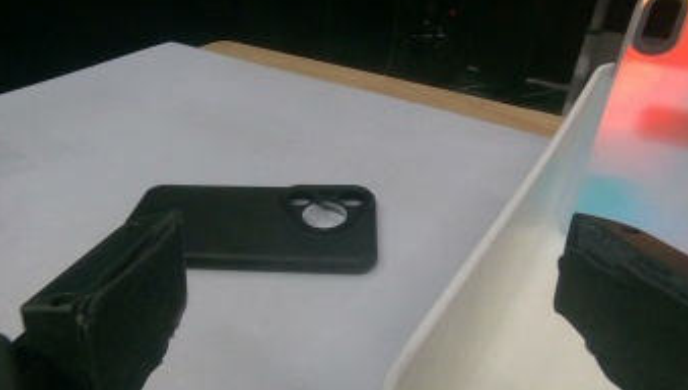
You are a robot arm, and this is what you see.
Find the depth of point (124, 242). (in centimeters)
Around 7.8 centimeters.

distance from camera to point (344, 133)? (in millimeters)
Estimated at 401 millimeters.

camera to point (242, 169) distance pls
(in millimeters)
Depth: 352 millimeters.

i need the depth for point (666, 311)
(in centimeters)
It's roughly 6.8 centimeters from the lens.

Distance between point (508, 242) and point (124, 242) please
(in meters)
Approximately 0.134 meters.

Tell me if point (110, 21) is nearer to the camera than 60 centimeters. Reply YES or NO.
NO

